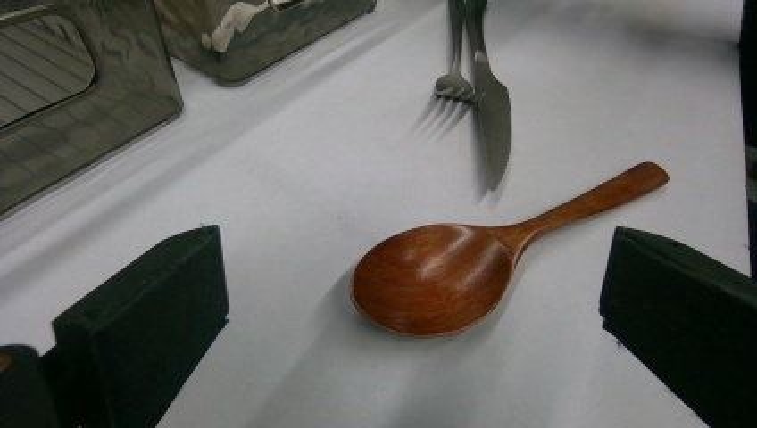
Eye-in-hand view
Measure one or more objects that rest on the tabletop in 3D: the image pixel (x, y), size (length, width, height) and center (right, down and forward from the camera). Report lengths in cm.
1. brown wooden spoon: [431, 280]; [18.2, 3.8, 1.9]; [7.4, 0.9, 16.7] cm

